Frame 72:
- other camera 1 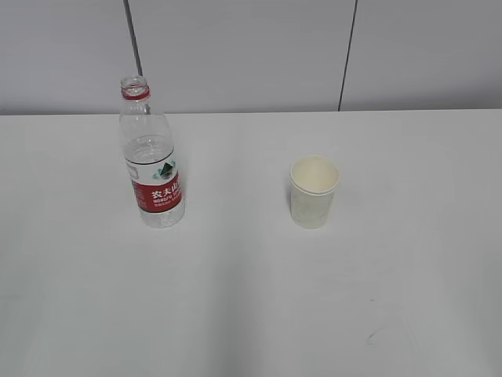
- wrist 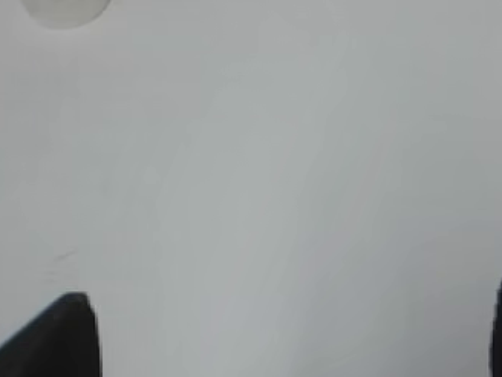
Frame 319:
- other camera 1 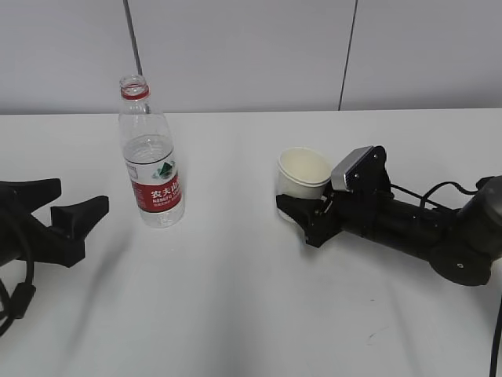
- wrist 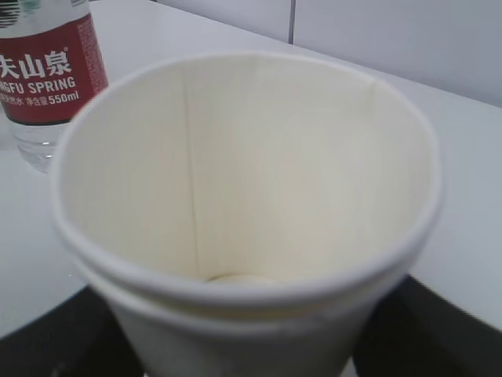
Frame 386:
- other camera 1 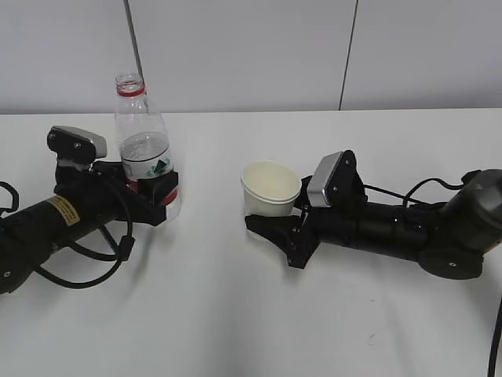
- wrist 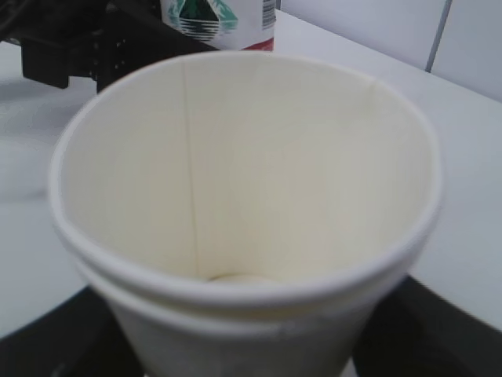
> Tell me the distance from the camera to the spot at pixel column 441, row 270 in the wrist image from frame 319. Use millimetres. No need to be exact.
180 millimeters
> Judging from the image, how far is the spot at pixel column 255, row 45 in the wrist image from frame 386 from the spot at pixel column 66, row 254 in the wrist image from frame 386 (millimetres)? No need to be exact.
152 millimeters
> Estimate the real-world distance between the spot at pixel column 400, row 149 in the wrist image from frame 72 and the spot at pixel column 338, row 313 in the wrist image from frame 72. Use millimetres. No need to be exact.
103 millimeters
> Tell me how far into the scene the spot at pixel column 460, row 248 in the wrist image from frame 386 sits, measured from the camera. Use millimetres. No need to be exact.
215 millimeters
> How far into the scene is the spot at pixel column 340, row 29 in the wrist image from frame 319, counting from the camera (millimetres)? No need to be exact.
412 millimeters
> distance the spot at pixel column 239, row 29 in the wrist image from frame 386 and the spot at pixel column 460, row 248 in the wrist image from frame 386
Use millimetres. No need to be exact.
170 millimeters
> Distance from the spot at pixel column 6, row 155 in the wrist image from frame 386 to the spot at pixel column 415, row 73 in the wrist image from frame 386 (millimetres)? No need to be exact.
409 millimeters
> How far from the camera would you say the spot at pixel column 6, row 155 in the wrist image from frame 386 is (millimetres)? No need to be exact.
288 millimeters
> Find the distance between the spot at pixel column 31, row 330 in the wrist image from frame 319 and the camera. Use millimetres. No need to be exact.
69 millimeters
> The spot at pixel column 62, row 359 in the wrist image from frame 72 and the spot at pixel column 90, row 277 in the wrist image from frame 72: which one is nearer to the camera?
the spot at pixel column 62, row 359 in the wrist image from frame 72
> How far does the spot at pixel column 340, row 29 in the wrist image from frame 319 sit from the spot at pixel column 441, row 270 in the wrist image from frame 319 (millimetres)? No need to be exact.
306 millimeters
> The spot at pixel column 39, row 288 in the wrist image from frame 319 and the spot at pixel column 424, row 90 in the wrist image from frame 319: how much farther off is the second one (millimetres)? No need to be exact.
171 millimeters
